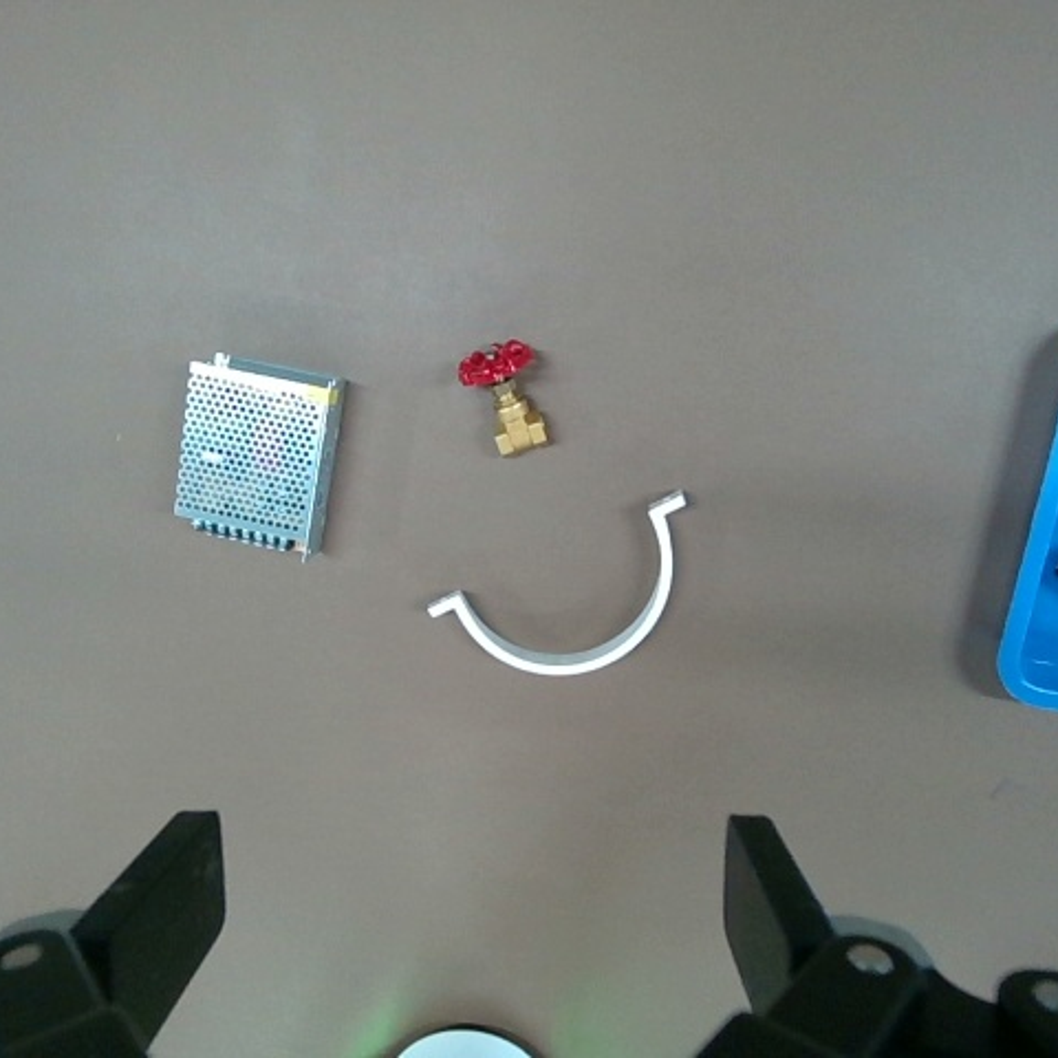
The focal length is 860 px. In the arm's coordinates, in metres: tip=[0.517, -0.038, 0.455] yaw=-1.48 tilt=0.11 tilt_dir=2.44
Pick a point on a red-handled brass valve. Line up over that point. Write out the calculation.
Red-handled brass valve: pixel (492, 369)
Going straight down, the gripper lands at: (561, 520)
Error right in the image ≈ -0.041 m
Error up in the image ≈ 0.107 m
Image right, in the arm's axes = (cos(yaw), sin(yaw)) = (cos(-1.48), sin(-1.48)) = (0.091, -0.996)
Image up, in the arm's axes = (-sin(yaw), cos(yaw)) = (0.996, 0.091)
Move = error right · image right + error up · image up = -0.041 · (0.091, -0.996) + 0.107 · (0.996, 0.091) = (0.103, 0.051) m
New position = tip + move = (0.517, -0.038) + (0.103, 0.051) = (0.620, 0.013) m
Distance to move = √(0.103² + 0.051²) = 0.115 m
Already lined up (within 0.02 m)? 0.115 ≥ 0.02, so no
